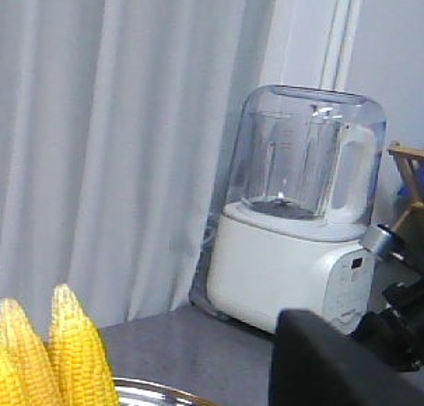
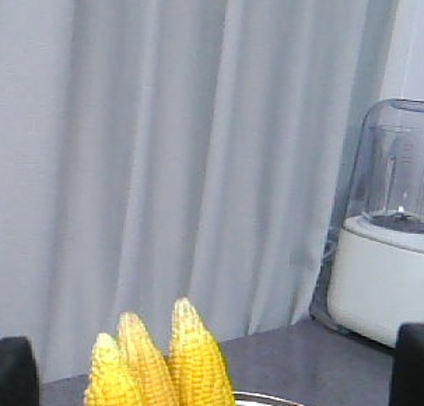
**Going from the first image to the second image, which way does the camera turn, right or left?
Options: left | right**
left

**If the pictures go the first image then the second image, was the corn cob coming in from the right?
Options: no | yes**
no

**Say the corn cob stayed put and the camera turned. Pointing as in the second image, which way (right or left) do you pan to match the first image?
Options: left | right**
right

